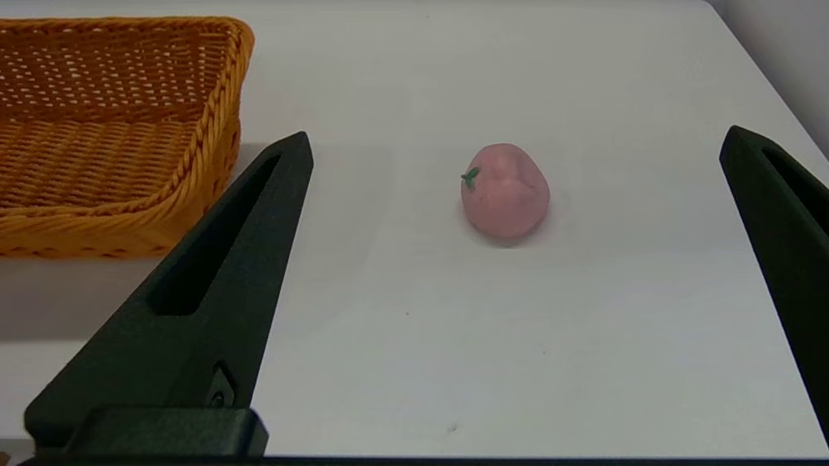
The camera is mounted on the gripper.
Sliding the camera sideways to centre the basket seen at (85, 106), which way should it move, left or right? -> left
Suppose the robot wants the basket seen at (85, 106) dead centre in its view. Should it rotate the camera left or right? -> left
